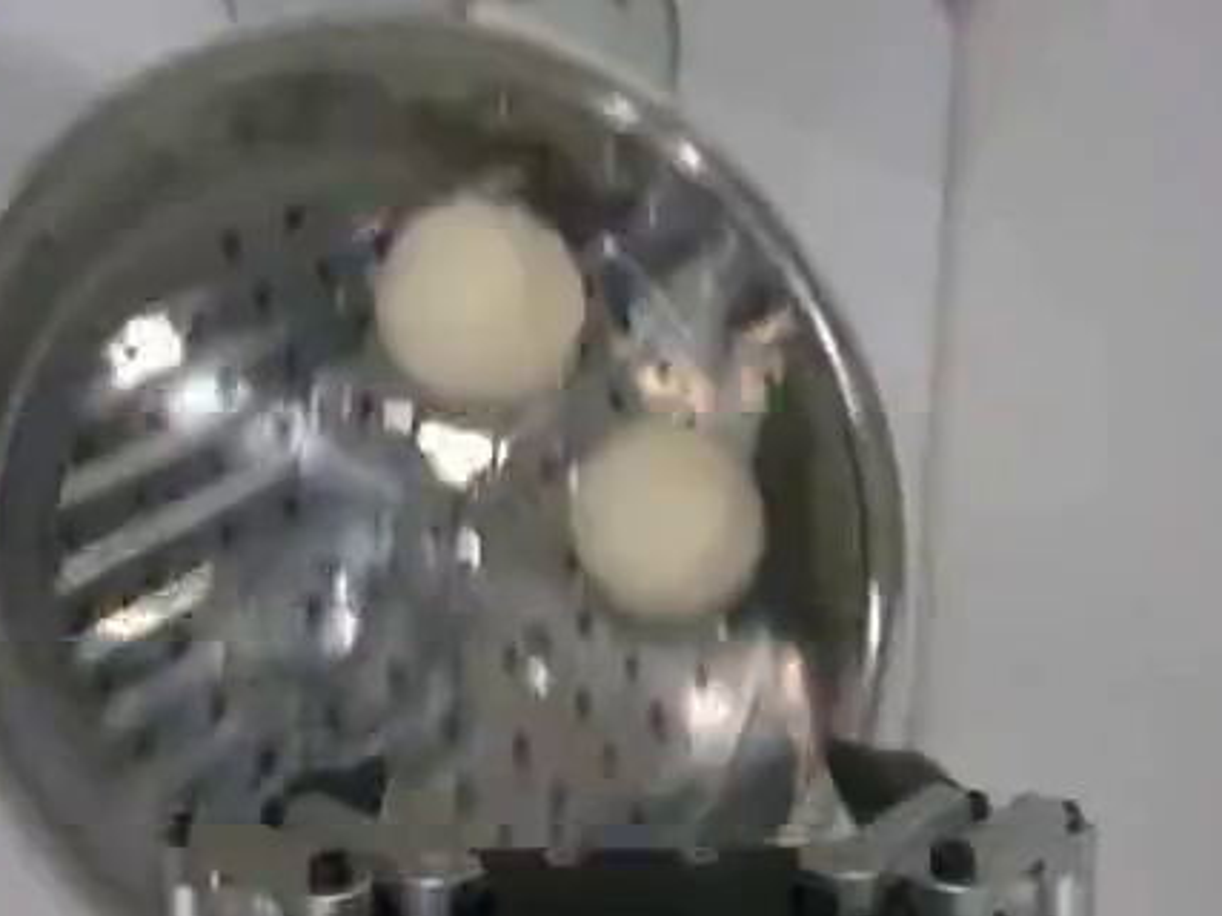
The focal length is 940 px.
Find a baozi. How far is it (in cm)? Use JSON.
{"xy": [668, 525], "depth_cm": 32.3}
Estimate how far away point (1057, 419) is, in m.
0.549
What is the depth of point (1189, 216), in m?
0.501
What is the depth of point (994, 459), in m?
0.585
